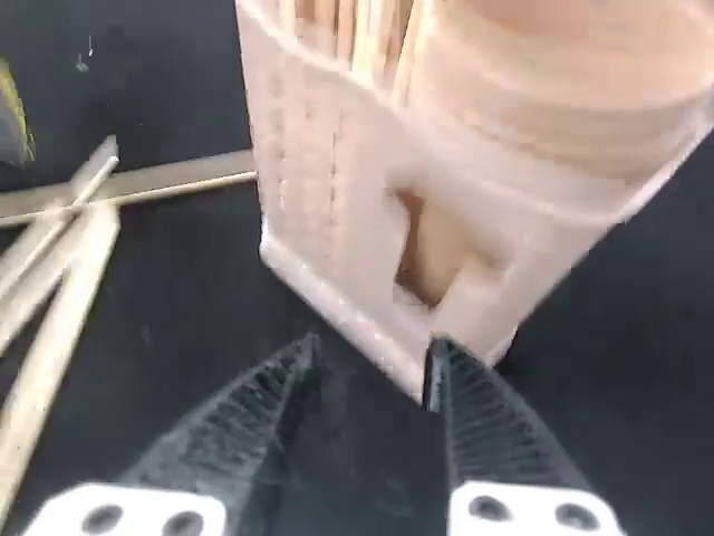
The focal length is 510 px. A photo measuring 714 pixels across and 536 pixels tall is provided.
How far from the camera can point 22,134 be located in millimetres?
269

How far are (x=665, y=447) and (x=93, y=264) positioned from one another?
0.30m

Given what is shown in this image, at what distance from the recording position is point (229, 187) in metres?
0.30

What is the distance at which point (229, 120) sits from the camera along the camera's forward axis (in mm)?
313

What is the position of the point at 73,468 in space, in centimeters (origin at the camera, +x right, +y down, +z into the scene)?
(-11.8, 8.8, 21.7)

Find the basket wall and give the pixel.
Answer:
[336, 190]

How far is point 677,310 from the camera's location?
27.9 cm

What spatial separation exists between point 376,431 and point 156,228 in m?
0.16

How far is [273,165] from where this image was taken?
8.74 inches

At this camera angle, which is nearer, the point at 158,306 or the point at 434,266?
the point at 434,266

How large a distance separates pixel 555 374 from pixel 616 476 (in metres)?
0.05

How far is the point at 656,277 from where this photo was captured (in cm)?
28.7

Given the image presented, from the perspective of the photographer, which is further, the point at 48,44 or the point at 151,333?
the point at 48,44

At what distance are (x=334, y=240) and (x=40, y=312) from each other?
15.1 centimetres

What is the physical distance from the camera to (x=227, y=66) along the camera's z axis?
334 millimetres

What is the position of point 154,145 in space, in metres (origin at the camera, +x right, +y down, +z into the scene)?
(-0.116, -0.068, 0.302)

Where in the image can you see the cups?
[558, 91]

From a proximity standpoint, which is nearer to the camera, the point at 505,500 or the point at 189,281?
the point at 505,500

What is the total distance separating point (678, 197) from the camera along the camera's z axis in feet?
1.02
